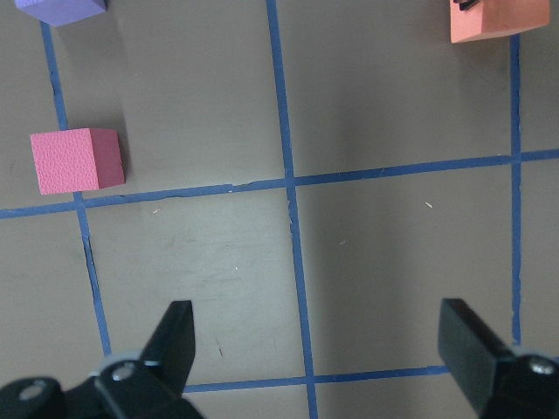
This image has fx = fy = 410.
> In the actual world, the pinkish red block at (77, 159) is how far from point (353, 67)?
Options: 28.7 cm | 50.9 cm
28.7 cm
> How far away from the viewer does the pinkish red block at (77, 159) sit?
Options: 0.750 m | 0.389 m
0.389 m
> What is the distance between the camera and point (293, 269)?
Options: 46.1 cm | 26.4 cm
46.1 cm
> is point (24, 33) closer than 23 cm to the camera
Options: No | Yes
No
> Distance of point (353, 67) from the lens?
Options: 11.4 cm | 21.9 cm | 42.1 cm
42.1 cm
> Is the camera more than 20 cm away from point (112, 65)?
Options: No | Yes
Yes
